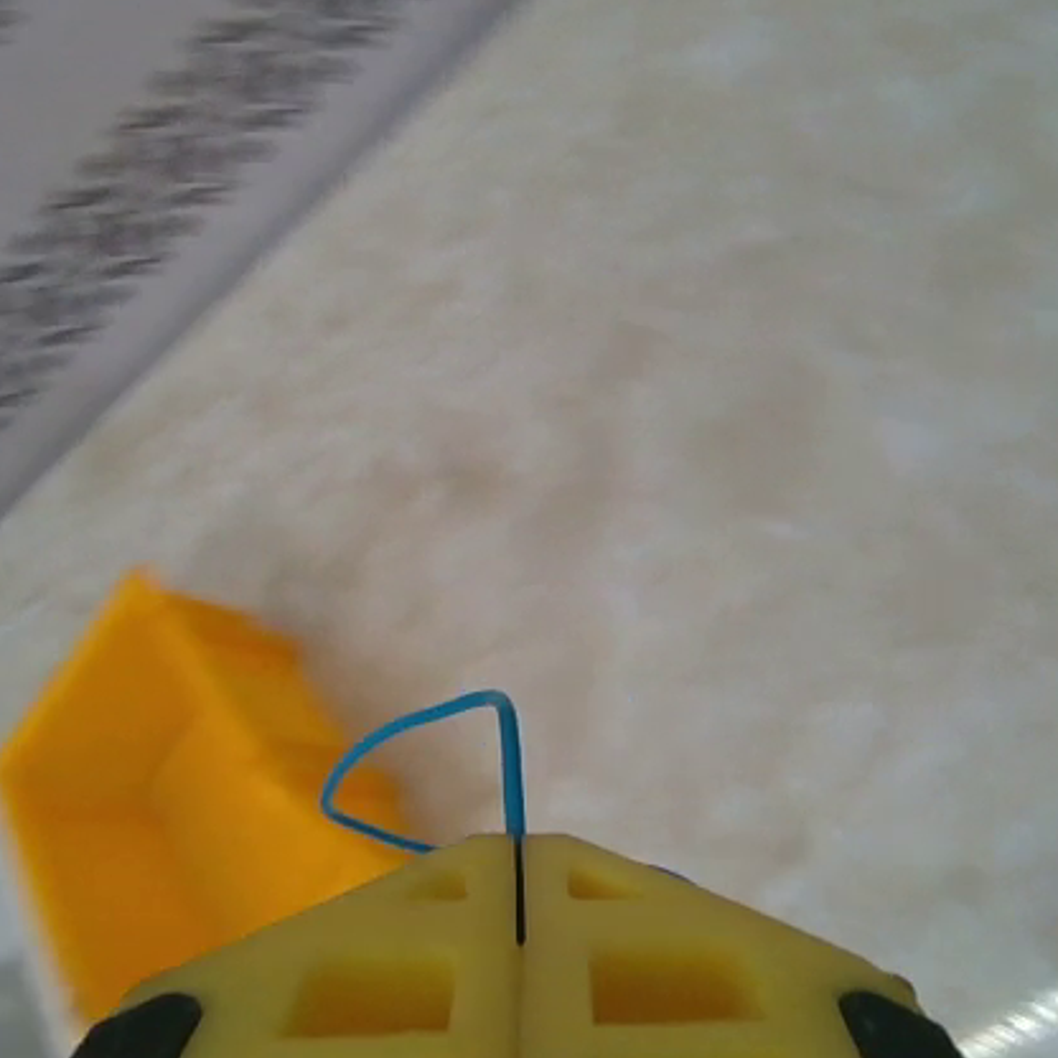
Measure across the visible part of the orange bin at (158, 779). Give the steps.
True span ~ 13.4 cm
Opposite edges: (15, 848), (314, 695)
Span in pixels = sqrt((314 - 15)**2 + (848 - 695)**2) = 336 px
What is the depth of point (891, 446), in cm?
33.3
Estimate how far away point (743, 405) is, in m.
0.370
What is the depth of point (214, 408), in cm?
55.6
